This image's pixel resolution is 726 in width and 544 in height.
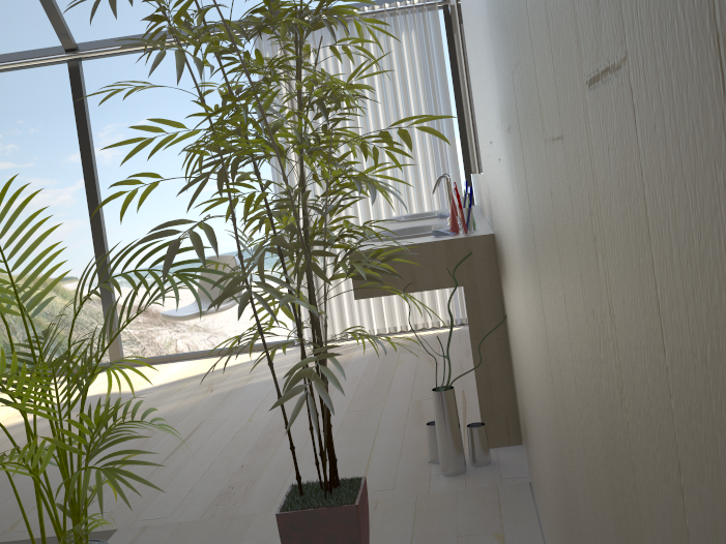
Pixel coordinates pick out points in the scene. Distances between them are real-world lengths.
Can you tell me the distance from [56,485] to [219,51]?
2.30 metres

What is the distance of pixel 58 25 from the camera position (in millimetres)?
5831

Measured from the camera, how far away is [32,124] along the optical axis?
1532 cm

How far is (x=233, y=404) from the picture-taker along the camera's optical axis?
4.66m

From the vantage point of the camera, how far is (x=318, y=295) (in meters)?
5.89

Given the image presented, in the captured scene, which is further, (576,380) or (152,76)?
(152,76)

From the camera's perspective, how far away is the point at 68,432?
2.20m

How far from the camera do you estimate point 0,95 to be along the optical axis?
15.1m

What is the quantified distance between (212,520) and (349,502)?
3.15 feet

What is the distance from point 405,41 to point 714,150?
5.50m

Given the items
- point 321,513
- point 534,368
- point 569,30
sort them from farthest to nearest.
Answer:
point 321,513 → point 534,368 → point 569,30

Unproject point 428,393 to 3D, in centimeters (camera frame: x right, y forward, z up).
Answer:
(31, 431, -56)

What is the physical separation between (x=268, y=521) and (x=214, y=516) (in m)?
0.22

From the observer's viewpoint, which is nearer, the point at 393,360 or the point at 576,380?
the point at 576,380

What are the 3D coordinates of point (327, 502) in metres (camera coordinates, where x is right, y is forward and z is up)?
(-0.08, 2.29, -0.56)

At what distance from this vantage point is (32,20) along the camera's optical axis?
50.0ft

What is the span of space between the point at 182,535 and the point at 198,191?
1.46m

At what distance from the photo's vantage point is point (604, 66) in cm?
62

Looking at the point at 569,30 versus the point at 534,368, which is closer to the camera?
the point at 569,30

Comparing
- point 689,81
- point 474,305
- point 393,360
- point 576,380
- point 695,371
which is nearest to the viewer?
point 689,81

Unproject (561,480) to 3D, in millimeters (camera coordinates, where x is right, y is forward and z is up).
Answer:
(339, 1579, -353)

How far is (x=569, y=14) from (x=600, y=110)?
0.13m

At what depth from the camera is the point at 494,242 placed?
10.8ft
